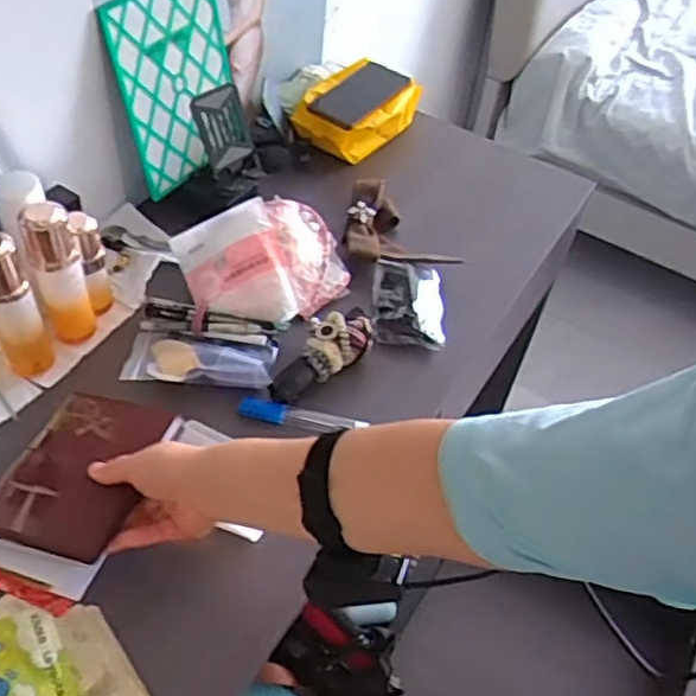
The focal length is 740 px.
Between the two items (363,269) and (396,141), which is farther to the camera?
(396,141)

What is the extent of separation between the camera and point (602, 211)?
6.097ft

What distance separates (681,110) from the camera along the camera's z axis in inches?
71.29

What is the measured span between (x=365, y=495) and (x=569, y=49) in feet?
5.367

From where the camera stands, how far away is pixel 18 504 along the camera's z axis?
0.615 metres

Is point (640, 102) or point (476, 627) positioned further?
point (640, 102)

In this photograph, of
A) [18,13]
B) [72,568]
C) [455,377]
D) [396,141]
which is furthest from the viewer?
[396,141]

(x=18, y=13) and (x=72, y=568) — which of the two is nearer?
(x=72, y=568)

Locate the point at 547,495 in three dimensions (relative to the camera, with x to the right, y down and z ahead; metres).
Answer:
(0.102, 0.075, 0.380)

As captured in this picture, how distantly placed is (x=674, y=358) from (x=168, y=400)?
165.7 cm

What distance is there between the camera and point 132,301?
82.9 centimetres

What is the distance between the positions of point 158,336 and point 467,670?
471 millimetres

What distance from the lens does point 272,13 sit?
102.7 centimetres

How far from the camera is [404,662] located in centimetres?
74.9

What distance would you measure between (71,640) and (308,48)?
895 millimetres

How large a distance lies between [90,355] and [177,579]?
26.6 centimetres

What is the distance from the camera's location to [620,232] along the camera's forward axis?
6.208 ft

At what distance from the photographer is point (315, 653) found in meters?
0.650

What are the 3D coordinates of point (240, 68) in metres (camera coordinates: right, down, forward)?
(-0.147, -0.380, 1.006)

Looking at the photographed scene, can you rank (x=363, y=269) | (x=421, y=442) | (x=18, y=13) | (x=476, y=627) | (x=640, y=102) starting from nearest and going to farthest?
(x=421, y=442), (x=18, y=13), (x=476, y=627), (x=363, y=269), (x=640, y=102)

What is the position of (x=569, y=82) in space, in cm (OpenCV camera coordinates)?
(53.5, -64.1, 179.0)

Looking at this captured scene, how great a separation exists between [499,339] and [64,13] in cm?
65.0

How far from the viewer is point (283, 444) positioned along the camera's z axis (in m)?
0.531
